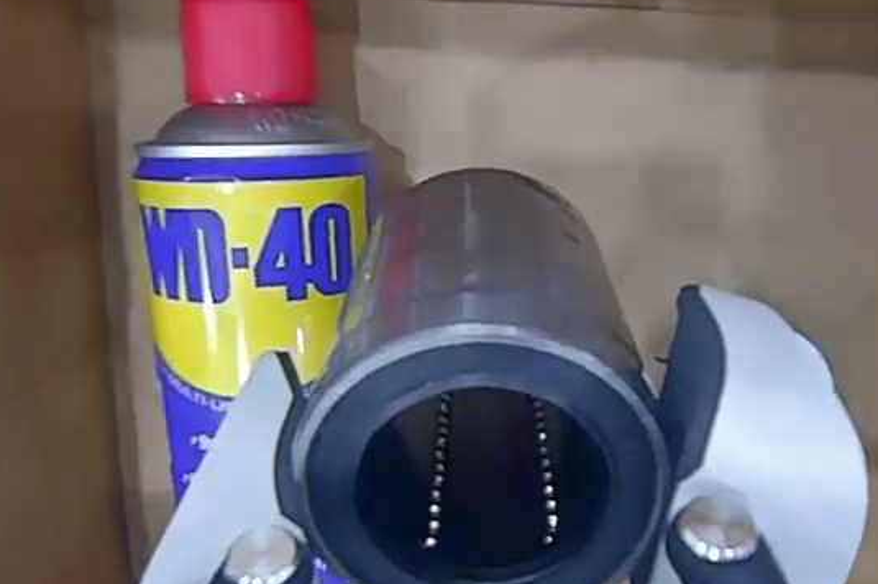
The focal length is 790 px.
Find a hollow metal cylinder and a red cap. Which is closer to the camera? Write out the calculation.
Hollow metal cylinder: at (478, 468), depth ≈ 11.1 cm
Red cap: at (245, 41), depth ≈ 19.8 cm
Depths: 11.1 < 19.8
Answer: hollow metal cylinder
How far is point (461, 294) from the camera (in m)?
0.10
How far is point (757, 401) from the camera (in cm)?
9.0
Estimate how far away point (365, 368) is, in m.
0.10
